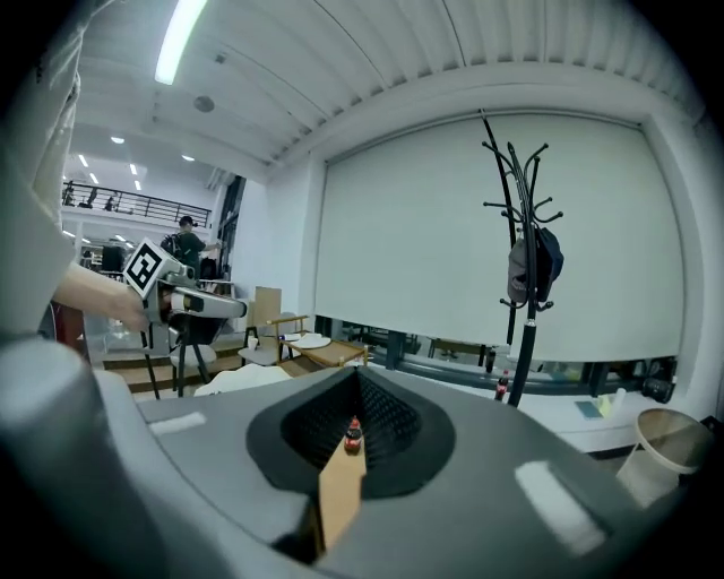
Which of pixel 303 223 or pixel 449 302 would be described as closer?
pixel 449 302

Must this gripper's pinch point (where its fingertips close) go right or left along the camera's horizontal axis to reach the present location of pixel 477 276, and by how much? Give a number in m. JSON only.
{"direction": "right", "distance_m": 0.810}

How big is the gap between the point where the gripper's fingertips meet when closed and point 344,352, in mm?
971

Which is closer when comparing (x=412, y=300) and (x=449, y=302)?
(x=449, y=302)

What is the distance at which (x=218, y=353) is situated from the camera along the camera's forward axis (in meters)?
1.631

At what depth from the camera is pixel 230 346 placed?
1.799 meters

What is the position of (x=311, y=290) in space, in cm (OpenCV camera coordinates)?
(-47.9, 9.6, 178.9)

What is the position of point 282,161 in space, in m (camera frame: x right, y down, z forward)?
(-1.013, -1.639, 1.949)

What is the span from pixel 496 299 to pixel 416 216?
82.3 cm

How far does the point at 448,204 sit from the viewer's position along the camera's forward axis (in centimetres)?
111.5

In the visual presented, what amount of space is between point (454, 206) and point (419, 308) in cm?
79.5

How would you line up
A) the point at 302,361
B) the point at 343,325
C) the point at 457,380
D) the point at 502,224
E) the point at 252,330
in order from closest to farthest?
1. the point at 502,224
2. the point at 457,380
3. the point at 302,361
4. the point at 252,330
5. the point at 343,325

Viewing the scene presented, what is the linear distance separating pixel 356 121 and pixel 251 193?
2.335m

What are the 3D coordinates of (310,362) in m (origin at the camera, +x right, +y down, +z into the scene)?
(-0.378, 0.670, 1.304)

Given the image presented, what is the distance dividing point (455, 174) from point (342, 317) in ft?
5.114

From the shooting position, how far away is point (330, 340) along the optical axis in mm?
1199

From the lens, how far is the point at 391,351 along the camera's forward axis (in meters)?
1.341

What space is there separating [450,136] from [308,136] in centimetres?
161.9

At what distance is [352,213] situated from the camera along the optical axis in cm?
161.2

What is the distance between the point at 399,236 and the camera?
1326 millimetres

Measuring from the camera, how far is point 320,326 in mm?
1913

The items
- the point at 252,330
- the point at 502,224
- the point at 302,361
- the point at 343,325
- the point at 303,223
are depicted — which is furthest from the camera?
the point at 343,325

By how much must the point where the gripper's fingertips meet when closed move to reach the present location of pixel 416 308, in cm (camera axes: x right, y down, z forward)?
(45.4, 14.8, 111.2)

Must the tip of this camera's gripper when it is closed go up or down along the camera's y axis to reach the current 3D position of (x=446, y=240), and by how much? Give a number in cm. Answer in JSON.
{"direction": "up", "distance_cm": 34.4}

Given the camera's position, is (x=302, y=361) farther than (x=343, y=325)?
No

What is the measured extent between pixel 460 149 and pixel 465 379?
179.3cm

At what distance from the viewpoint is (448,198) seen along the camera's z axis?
1115 millimetres
